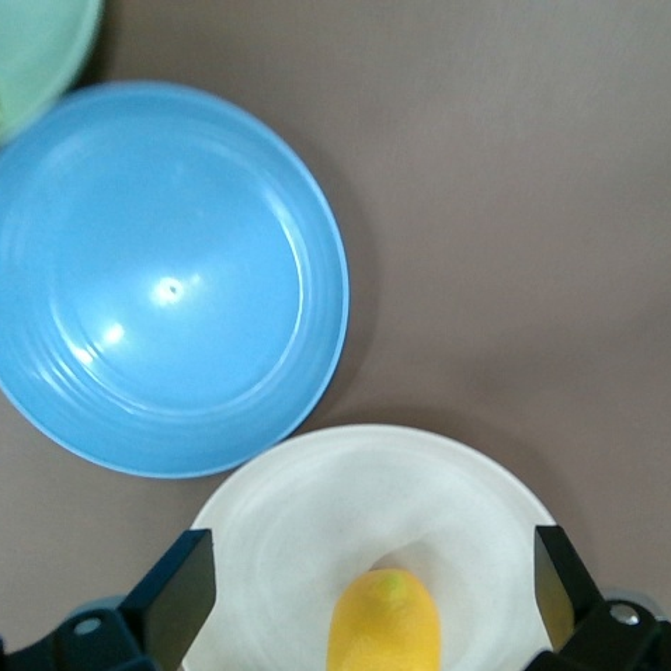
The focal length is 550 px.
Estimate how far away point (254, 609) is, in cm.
29.3
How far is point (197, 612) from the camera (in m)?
0.136
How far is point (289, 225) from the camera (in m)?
0.271
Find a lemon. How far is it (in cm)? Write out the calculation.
Pixel: (386, 626)
Edge pixels: (331, 621), (440, 621)
Size in the image = 440 - 331 = 109 px
Actual size ≈ 5.2 cm
Distance from the camera = focal length * actual size / size in the image = 550 * 5.2 / 109 = 26.2 cm
